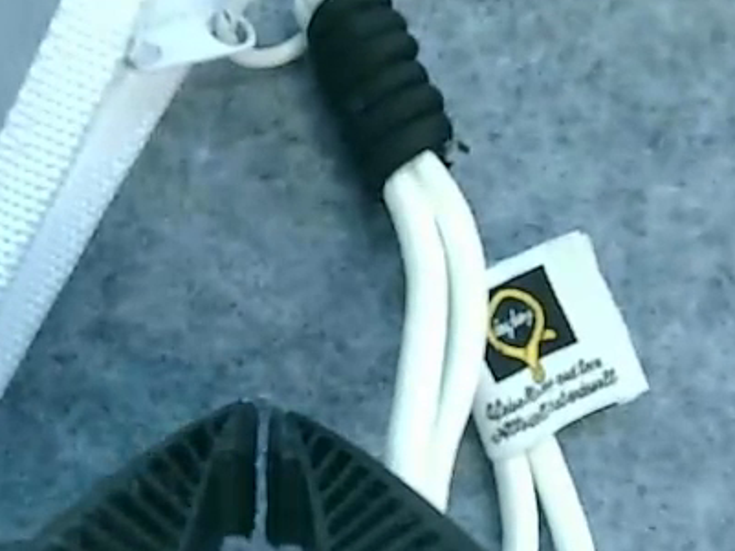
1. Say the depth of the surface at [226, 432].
Approx. 11.2 centimeters.
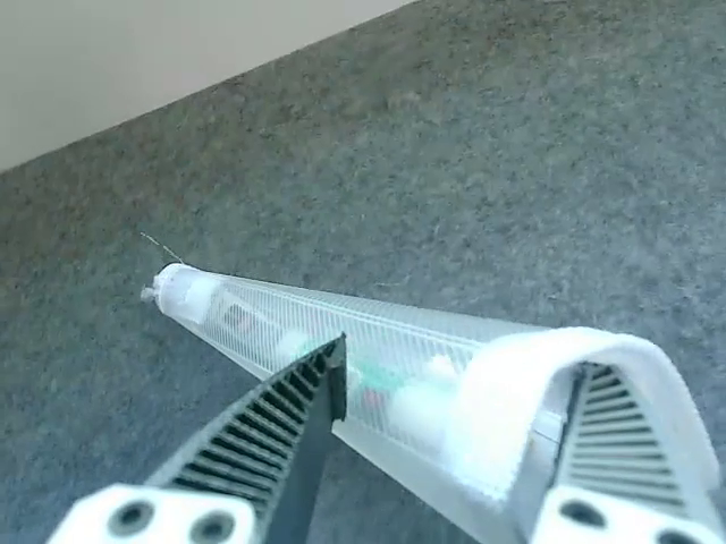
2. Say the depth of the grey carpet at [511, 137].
Approx. 33.7 centimeters.
